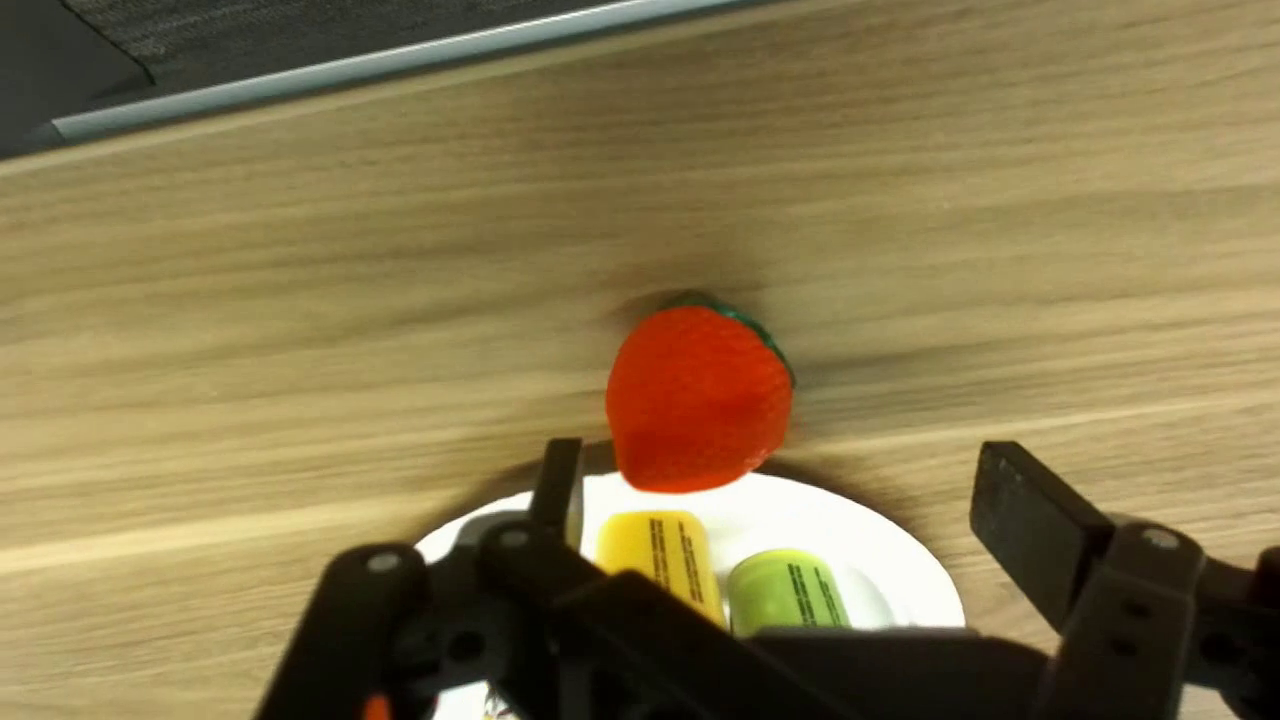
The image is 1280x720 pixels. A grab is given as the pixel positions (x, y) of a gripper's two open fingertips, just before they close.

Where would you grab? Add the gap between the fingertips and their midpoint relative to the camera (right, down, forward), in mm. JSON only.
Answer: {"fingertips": [[568, 379], [829, 350]], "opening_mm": 67, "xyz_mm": [14, 0, 187]}

